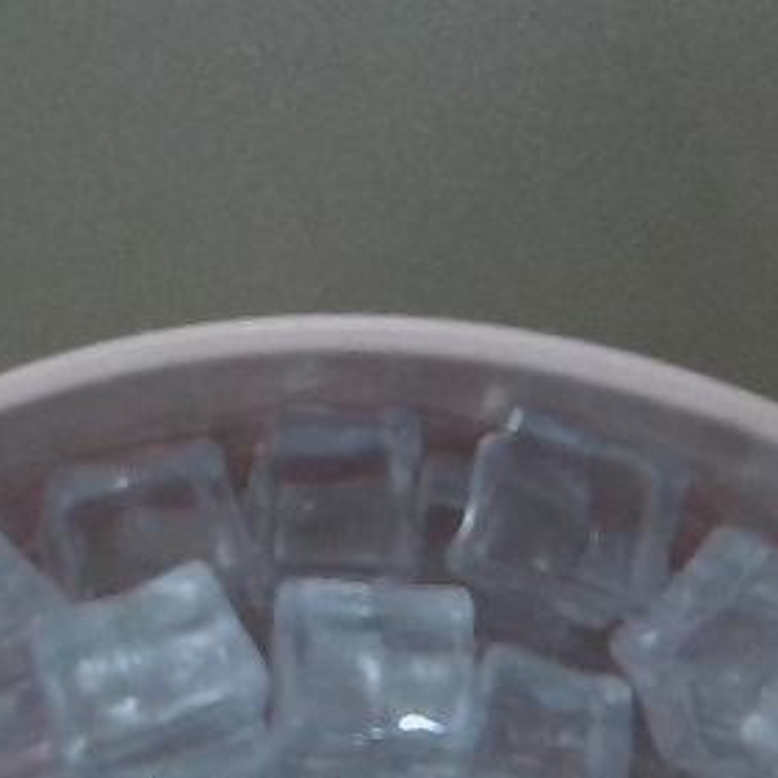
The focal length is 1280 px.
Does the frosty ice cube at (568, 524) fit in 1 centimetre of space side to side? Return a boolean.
False

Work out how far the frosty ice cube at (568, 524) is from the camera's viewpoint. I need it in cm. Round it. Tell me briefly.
Estimated at 16 centimetres.

